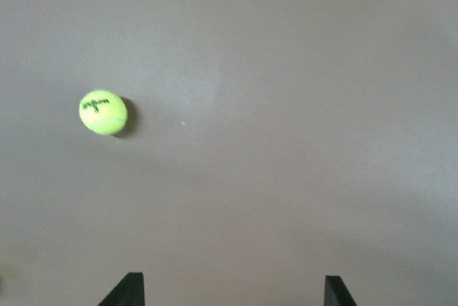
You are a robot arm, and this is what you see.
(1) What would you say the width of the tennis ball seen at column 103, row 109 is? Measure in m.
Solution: 0.068 m.
